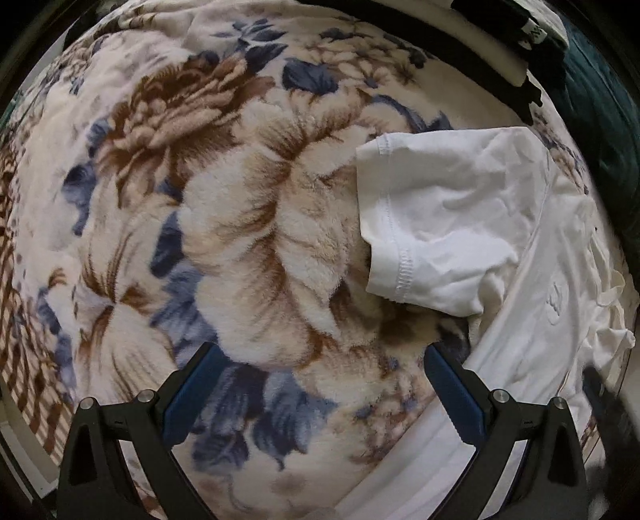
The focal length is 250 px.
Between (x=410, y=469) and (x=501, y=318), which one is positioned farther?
(x=501, y=318)

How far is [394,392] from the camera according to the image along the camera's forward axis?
0.151 m

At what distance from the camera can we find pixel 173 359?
0.125 metres

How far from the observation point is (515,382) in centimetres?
14.2

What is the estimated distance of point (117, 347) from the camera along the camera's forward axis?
0.120 m

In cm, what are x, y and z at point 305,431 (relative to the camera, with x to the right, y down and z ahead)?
(-1.0, 10.6, 13.7)

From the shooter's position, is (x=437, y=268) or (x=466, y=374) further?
(x=437, y=268)

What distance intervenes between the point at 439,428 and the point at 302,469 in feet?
0.326

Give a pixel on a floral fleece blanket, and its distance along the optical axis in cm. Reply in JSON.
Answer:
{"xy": [224, 208], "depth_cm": 13.7}

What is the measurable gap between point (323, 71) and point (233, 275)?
176mm

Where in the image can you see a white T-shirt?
(532,256)

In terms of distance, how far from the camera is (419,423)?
13.6 cm

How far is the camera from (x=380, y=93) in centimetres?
15.8

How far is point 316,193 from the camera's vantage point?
0.149 m

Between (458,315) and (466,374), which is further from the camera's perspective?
(458,315)

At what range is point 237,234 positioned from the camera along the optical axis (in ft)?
0.453

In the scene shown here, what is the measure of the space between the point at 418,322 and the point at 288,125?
0.164 meters

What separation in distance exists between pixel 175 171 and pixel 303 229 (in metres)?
0.100

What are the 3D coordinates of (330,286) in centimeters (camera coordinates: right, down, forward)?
(0.5, 0.9, 15.0)

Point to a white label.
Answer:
(524, 28)
